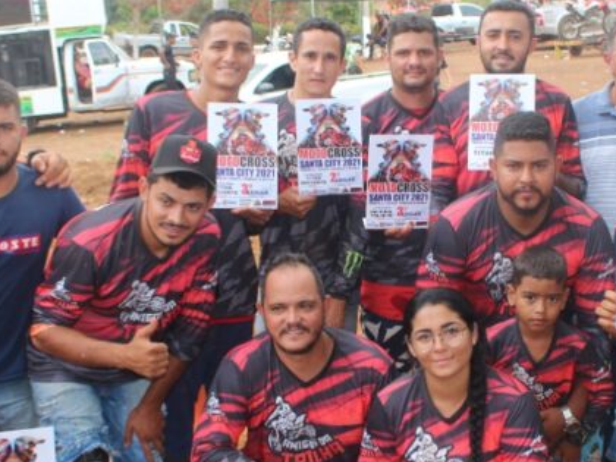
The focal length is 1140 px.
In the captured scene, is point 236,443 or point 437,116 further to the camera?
point 437,116

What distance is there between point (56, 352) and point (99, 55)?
17.6m

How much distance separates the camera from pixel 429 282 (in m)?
4.63

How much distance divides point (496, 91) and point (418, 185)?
528 mm

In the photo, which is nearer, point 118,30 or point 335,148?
point 335,148

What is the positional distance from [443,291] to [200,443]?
42.5 inches

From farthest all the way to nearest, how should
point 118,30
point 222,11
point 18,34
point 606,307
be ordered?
point 118,30 > point 18,34 > point 222,11 > point 606,307

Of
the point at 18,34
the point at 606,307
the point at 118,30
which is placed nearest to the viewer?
the point at 606,307

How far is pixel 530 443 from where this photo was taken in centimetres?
401

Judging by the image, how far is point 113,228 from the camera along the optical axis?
436 cm

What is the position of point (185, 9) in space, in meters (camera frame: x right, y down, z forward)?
(-4.40, -8.00, 41.79)

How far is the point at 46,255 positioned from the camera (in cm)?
446

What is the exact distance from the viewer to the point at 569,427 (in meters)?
4.38

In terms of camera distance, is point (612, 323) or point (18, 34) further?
point (18, 34)

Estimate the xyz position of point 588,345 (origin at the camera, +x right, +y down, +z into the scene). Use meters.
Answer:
(1.10, 0.45, 4.41)

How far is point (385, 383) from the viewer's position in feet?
14.1

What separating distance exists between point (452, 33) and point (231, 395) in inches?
1160

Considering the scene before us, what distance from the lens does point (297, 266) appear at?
4.22 metres

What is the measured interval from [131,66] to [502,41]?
17.1m

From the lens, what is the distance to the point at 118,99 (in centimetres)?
2148

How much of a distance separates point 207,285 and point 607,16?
21896mm

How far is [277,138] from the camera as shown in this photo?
5.00 metres

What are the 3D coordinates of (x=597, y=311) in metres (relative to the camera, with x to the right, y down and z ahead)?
(1.11, 0.31, 4.31)
